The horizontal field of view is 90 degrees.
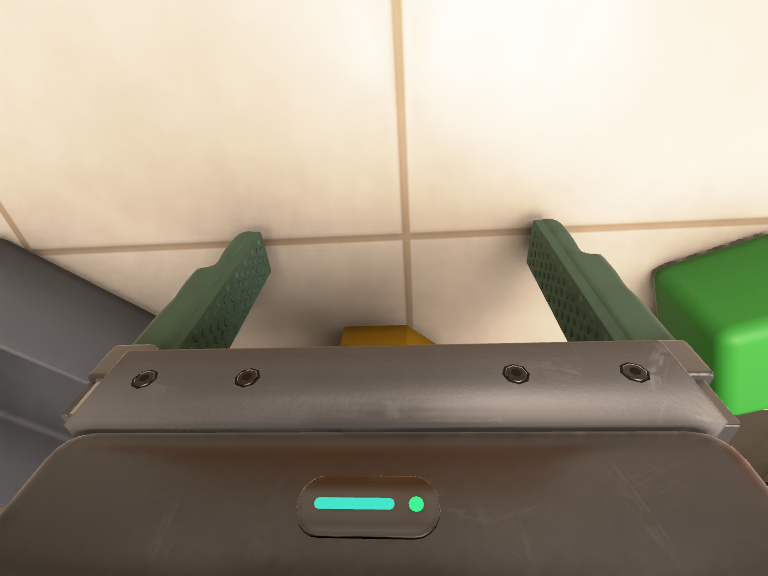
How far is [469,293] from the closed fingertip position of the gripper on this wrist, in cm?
4.8

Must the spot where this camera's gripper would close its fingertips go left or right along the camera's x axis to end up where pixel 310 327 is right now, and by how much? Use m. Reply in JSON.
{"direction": "left", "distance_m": 0.043}

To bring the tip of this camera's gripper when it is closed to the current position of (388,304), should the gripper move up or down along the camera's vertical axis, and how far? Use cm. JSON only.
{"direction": "down", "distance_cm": 2.6}

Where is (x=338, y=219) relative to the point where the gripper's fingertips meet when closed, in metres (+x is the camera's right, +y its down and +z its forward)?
(-0.024, -0.012, 0.005)

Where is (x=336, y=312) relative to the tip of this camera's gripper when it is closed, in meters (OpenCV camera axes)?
(-0.029, 0.030, 0.034)

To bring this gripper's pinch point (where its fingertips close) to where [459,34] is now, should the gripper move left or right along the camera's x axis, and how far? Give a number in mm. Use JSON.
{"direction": "right", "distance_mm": 21}

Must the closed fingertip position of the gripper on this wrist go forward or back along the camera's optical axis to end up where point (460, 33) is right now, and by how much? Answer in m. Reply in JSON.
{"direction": "back", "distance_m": 0.035}

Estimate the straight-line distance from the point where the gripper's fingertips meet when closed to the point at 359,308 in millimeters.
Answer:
46

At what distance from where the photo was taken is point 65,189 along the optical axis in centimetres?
16.5

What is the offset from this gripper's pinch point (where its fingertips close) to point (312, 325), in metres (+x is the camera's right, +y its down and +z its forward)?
(-0.042, 0.037, 0.039)

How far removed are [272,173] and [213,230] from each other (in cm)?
4.1

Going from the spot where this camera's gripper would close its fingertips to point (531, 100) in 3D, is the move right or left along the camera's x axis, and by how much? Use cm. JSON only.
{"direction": "right", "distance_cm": 4.9}

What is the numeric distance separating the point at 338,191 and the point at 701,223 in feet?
0.503

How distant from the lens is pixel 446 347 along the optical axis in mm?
77

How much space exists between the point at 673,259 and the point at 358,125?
15.0cm

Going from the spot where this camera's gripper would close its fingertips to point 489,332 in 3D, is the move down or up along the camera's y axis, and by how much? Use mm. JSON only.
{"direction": "down", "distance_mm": 41}

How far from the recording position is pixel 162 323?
111mm

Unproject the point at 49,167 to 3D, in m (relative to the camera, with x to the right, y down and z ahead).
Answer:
(-0.139, -0.050, 0.160)

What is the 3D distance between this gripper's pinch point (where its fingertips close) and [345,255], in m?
0.027

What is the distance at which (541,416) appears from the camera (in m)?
0.062
